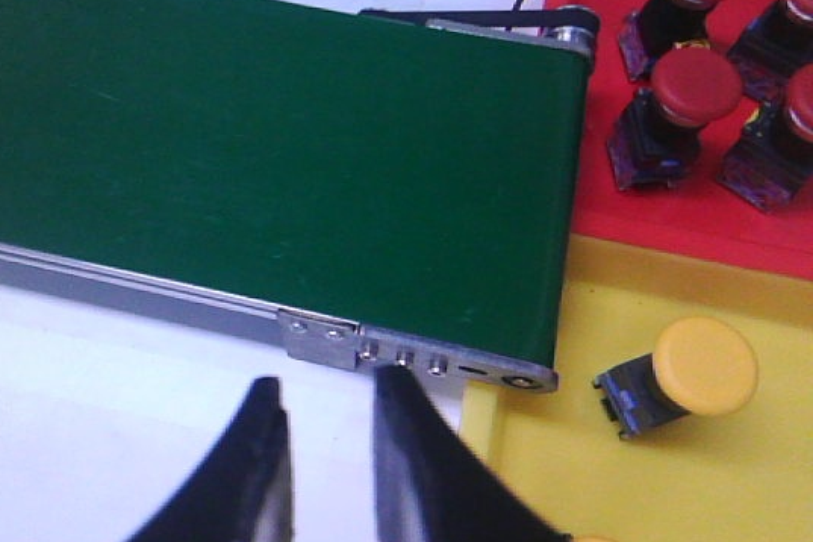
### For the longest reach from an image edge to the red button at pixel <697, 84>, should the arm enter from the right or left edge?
Left.

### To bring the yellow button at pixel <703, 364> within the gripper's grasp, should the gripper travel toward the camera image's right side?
Yes.

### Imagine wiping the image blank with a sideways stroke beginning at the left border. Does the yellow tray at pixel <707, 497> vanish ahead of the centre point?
No.

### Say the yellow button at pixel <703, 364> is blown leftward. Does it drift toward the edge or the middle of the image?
The middle.

